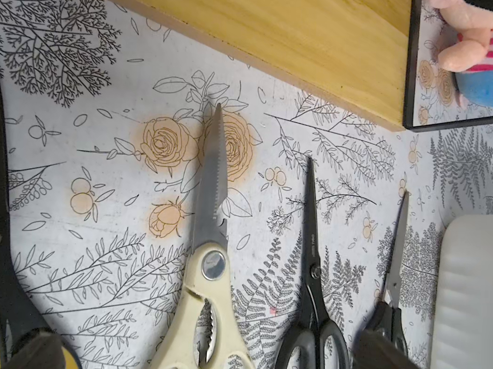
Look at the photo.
From this vantage point, how far off is the scissors at pixel <207, 275>?

6.8 in

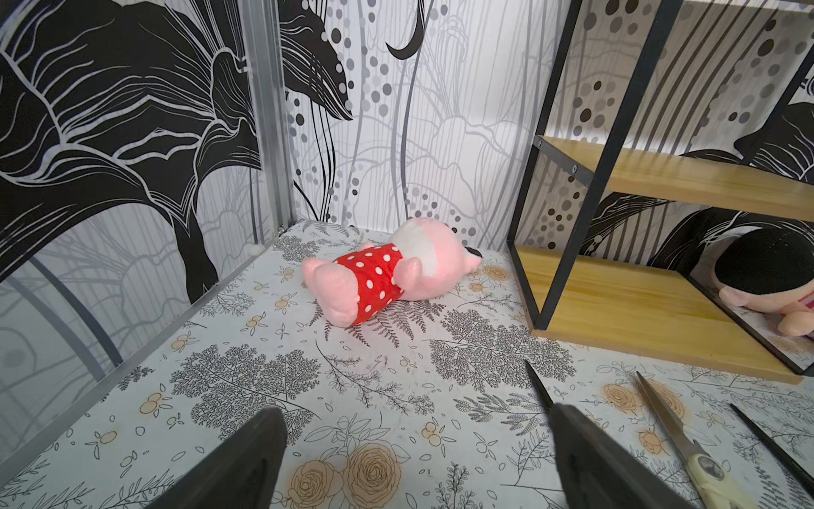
From this vantage point, how far off is the scissors at pixel <727, 490>?

8.6 in

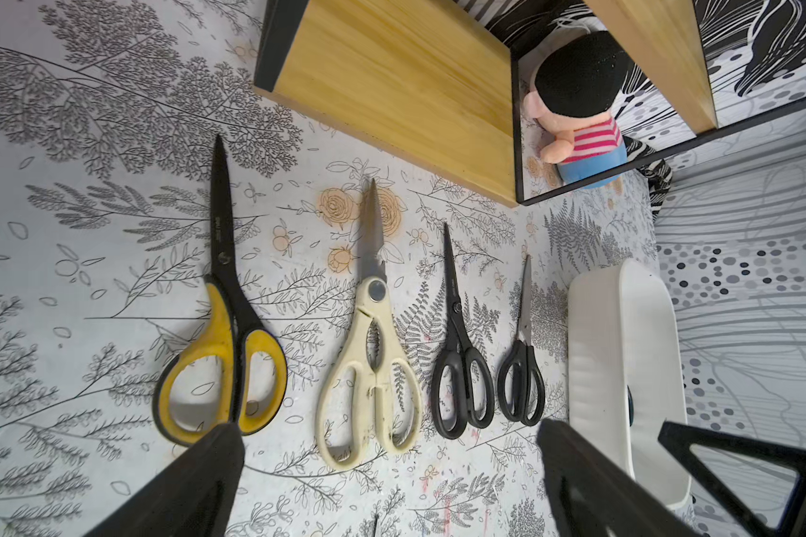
From this vantage point, how far off is the scissors at pixel <227, 341>?

7.1 in

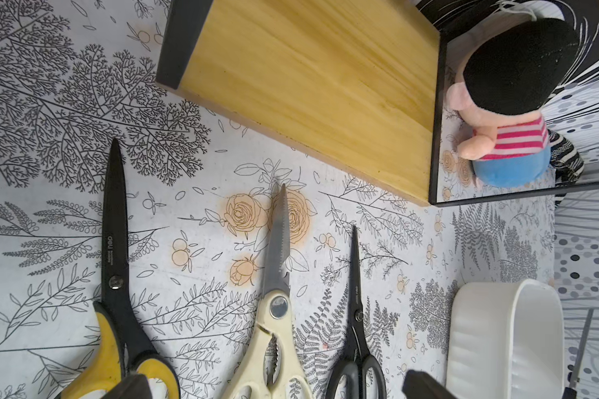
From this vantage point, how far off is the scissors at pixel <126, 355>?

5.9 in

